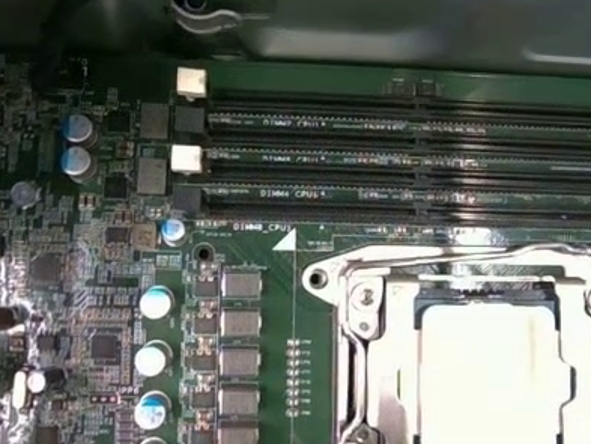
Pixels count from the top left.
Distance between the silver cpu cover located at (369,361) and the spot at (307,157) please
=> Roughly 2.4 in
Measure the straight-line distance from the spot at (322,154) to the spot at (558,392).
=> Roughly 3.7 in
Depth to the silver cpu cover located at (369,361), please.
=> Roughly 6.4 in
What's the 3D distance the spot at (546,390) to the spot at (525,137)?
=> Roughly 2.9 in
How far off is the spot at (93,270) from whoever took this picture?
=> Roughly 6.5 in
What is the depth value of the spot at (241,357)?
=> Roughly 6.3 in
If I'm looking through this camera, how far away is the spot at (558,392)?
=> Roughly 6.5 in
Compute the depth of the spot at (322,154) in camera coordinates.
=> Roughly 6.8 in
